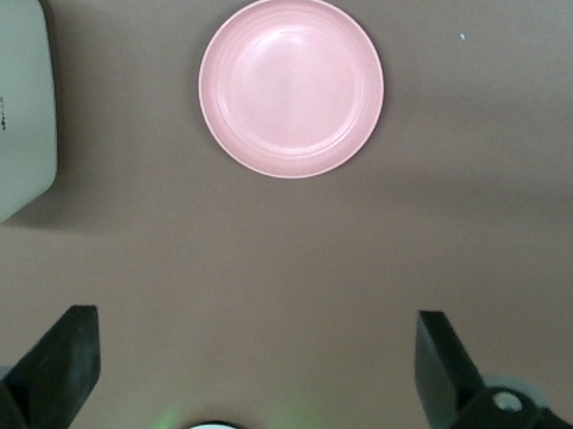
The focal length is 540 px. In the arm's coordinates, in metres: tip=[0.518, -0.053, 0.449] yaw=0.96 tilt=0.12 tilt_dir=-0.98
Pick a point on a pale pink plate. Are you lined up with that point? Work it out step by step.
Pale pink plate: at (291, 85)
Going straight down, the gripper lands at: (300, 112)
Offset right in the image ≈ -0.009 m
Offset up in the image ≈ 0.030 m
Image right, in the arm's axes = (cos(yaw), sin(yaw)) = (cos(0.96), sin(0.96)) = (0.574, 0.819)
Image up, in the arm's axes = (-sin(yaw), cos(yaw)) = (-0.819, 0.574)
Move = offset right × image right + offset up × image up = -0.009 × (0.574, 0.819) + 0.030 × (-0.819, 0.574) = (-0.030, 0.010) m
New position = tip + move = (0.518, -0.053) + (-0.030, 0.010) = (0.488, -0.043) m
Distance to move = √((-0.030)² + 0.010²) = 0.032 m
Lined up (within 0.02 m)? 0.032 ≥ 0.02, so no
